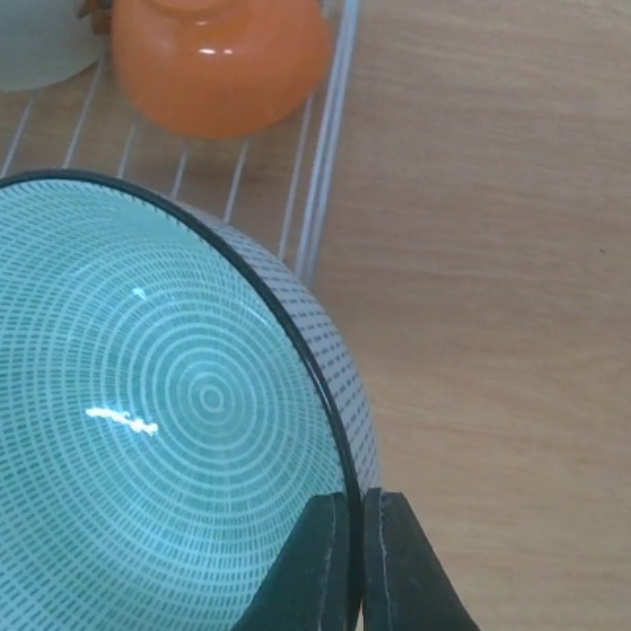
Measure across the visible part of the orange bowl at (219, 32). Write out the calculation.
True size ≈ 11.1 cm
Edges: (112, 37), (331, 37)
Size in the image = 331 - 112 = 219 px
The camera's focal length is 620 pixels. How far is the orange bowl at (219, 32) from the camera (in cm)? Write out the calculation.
Depth = focal length * true size / size in the image = 620 * 11.1 / 219 = 31.4 cm
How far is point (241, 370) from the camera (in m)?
0.149
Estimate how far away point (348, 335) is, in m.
0.318
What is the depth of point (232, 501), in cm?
15.0
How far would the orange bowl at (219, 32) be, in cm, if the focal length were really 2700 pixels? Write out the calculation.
Depth = focal length * true size / size in the image = 2700 * 11.1 / 219 = 136.8 cm
